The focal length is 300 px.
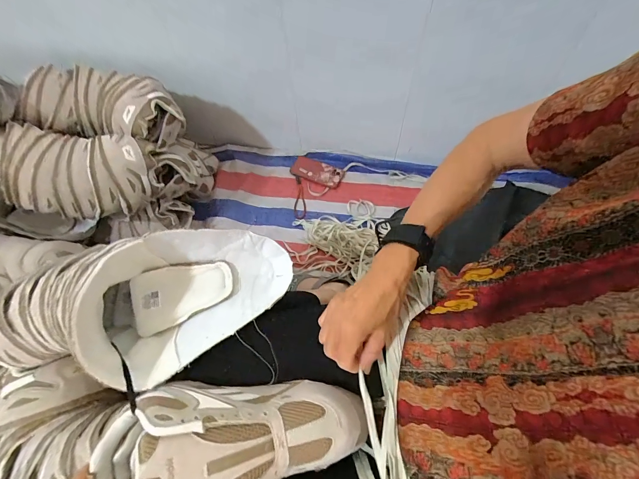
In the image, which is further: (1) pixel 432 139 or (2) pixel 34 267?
(1) pixel 432 139

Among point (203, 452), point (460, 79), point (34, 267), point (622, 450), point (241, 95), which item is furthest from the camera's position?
point (241, 95)

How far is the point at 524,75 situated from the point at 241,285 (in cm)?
81.7

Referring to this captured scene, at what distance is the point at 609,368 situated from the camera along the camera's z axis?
0.176 m

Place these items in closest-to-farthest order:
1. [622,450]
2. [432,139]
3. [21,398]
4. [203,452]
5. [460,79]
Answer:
[622,450], [203,452], [21,398], [460,79], [432,139]

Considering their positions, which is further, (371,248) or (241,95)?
(241,95)

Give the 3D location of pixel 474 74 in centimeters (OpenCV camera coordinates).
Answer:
(37.0, -39.3, 71.6)

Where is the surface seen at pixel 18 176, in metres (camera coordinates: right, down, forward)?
(-0.572, -0.121, 0.571)

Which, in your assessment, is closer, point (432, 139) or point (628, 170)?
point (628, 170)

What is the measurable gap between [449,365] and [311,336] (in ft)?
0.852

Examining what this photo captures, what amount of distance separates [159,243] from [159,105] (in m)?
0.430

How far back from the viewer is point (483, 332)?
277mm

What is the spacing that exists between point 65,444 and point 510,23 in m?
0.992

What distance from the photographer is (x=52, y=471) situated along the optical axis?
36.0 cm

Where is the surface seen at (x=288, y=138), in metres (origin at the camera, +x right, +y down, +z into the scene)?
(-0.097, -0.319, 0.949)

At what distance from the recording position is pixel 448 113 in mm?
835

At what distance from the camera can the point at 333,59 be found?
0.633 meters

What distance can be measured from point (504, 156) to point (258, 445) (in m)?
0.380

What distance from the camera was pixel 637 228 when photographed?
175 millimetres

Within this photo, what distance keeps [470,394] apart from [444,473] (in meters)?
0.065

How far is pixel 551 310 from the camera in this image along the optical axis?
0.210 m

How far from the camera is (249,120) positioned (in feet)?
2.960

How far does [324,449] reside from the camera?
310 millimetres
